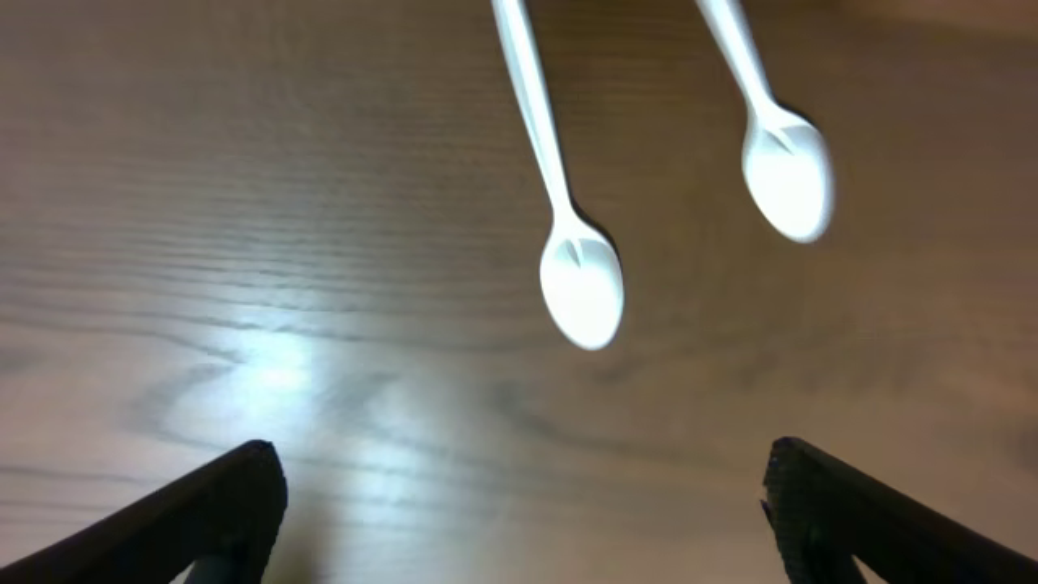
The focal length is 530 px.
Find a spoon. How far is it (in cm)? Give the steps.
Position in the image: (787, 172)
Edge pixels: (750, 33), (806, 242)
Span in the image = √((806 - 750)² + (242 - 33)²) = 216 px
Actual span ≈ 9.9 cm
Distance = focal length × actual span / span in the image = 530 × 9.9 / 216 = 24.3 cm
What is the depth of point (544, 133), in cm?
22.4
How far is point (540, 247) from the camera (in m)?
0.240
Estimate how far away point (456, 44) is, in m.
0.210
